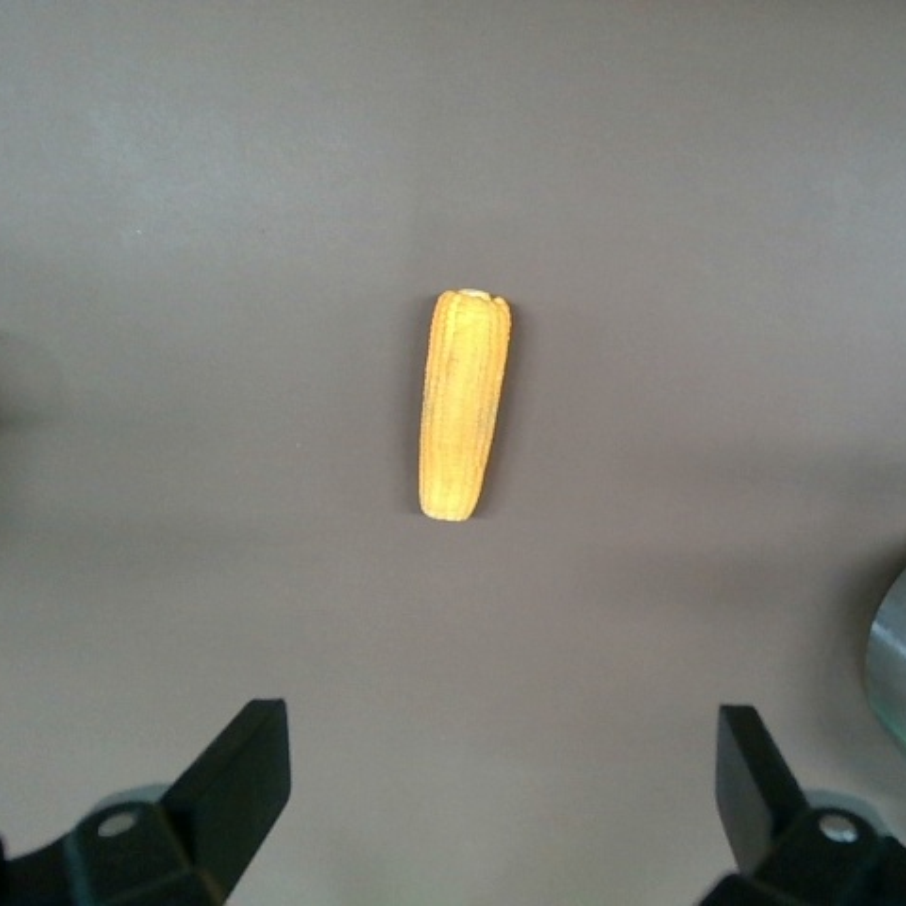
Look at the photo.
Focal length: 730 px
Operator: Which gripper-frame move puts the fingers right at the corn located at (470,321)? In centimeters, please. Tell me briefly.
Robot: Roughly 4.1 centimetres to the left, 10.9 centimetres up and 31.3 centimetres forward.
